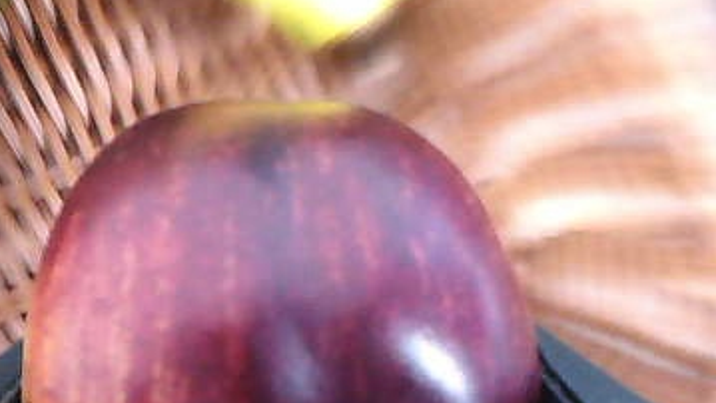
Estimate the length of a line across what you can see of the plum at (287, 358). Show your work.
Physical size ≈ 5.5 cm
Edges: (24, 358), (537, 358)
Apparent size = 537 - 24 = 513 px
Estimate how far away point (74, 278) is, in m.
0.095
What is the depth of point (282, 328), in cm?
8.8
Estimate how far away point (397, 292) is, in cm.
9.1
